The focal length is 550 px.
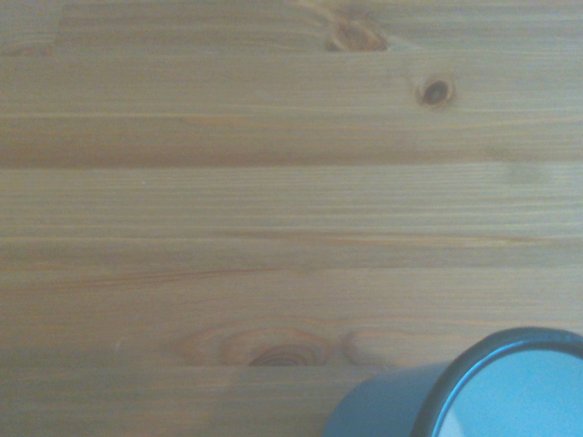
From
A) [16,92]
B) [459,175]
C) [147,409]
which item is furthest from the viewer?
[16,92]

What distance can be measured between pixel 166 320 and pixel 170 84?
0.457 ft

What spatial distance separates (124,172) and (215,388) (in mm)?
121

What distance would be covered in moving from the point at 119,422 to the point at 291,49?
0.219 m

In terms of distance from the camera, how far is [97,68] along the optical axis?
31.7cm

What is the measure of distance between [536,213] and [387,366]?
10.9cm

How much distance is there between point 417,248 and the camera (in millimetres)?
264

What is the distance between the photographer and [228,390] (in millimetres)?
232

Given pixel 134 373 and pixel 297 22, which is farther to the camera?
pixel 297 22

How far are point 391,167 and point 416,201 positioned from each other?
2.3 centimetres

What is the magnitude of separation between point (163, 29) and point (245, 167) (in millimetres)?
112

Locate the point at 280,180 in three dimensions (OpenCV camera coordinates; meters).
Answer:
(-0.005, -0.023, 0.281)

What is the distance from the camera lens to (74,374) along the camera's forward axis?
0.234 m

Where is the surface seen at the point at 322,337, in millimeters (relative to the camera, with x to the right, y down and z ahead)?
(15, 50, 243)

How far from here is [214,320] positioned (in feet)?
0.808

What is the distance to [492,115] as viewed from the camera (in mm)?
301

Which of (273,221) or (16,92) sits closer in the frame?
(273,221)

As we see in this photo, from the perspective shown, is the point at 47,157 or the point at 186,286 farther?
the point at 47,157

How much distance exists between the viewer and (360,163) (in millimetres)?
287

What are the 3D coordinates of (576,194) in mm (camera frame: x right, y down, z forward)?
(143, -15, 278)

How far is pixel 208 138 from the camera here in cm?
29.4

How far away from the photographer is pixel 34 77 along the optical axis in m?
0.314

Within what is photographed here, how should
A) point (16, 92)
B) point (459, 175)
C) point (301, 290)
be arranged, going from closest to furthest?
point (301, 290)
point (459, 175)
point (16, 92)
